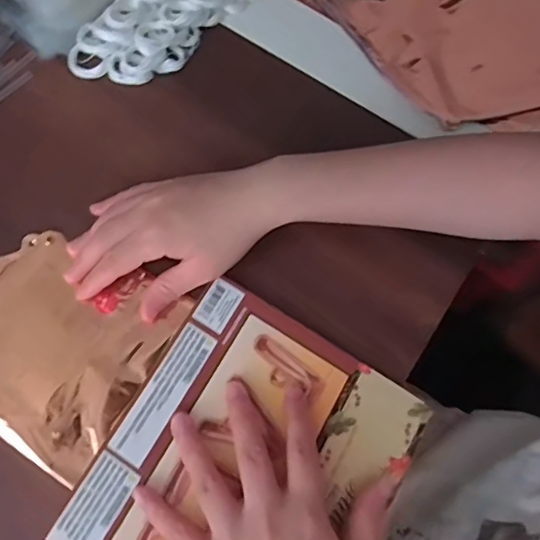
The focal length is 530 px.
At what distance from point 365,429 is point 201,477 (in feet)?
0.355

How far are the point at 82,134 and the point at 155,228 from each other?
0.404 feet

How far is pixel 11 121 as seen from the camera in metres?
0.383

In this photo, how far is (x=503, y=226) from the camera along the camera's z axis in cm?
36.5

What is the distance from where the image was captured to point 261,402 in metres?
0.347

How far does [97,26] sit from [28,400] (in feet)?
0.934

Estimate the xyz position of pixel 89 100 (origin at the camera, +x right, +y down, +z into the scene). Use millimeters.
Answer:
(-141, -133, 395)

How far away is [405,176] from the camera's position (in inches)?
13.84

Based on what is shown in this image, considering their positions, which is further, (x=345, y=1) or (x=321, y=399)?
(x=345, y=1)

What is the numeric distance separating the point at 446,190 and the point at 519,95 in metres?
0.180

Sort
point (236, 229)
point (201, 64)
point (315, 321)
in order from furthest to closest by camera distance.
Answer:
point (201, 64) > point (315, 321) > point (236, 229)

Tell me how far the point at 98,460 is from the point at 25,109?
264mm

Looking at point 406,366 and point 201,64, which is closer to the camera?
point 406,366

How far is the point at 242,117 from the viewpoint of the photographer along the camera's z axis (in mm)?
415

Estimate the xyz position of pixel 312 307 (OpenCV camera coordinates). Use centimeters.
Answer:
(2.7, 2.5, 37.2)

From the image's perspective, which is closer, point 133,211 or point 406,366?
point 133,211

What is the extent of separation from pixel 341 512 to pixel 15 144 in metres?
0.336

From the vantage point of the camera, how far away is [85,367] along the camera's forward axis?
33.7 cm

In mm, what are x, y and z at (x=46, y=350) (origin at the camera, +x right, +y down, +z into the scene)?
(-146, 52, 336)

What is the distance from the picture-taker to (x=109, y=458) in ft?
1.062

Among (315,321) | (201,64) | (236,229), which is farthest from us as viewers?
(201,64)

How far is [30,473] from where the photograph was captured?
314 mm

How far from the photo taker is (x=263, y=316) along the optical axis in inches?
14.18
